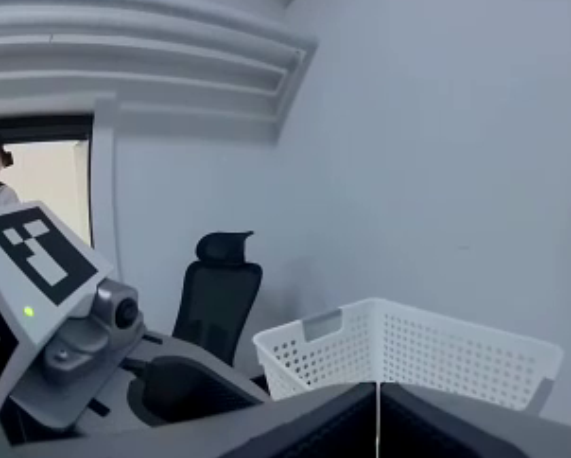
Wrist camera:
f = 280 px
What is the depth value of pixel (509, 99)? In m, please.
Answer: About 0.55 m.
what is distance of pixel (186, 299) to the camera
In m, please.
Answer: About 1.45 m.
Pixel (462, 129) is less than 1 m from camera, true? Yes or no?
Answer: Yes.
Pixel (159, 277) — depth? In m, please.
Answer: About 1.61 m.
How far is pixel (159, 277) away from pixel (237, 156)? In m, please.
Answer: About 0.80 m.
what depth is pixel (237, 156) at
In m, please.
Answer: About 1.75 m.
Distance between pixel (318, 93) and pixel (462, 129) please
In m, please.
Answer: About 0.85 m.
